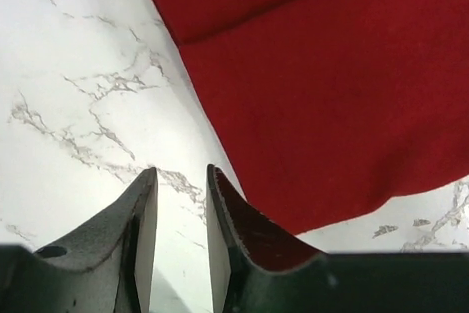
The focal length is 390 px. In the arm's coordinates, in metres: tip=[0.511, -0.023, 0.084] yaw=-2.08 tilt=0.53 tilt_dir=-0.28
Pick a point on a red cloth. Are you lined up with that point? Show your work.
Red cloth: at (329, 12)
Spot straight below the gripper: (197, 116)
Offset right in the picture ≈ 0.062 m
Offset up in the picture ≈ 0.055 m
Picture right, in the arm's axes = (cos(yaw), sin(yaw)) = (cos(-2.08), sin(-2.08)) = (-0.487, -0.873)
Picture up, in the arm's axes = (-sin(yaw), cos(yaw)) = (0.873, -0.487)
Move = offset right * picture right + offset up * picture up = 0.062 * (-0.487, -0.873) + 0.055 * (0.873, -0.487) = (0.018, -0.081) m
New position = tip + move = (0.511, -0.023) + (0.018, -0.081) = (0.529, -0.104) m
Length of the move = sqrt(0.018^2 + (-0.081)^2) = 0.083 m
Lined up (within 0.02 m)? 0.083 >= 0.02, so no
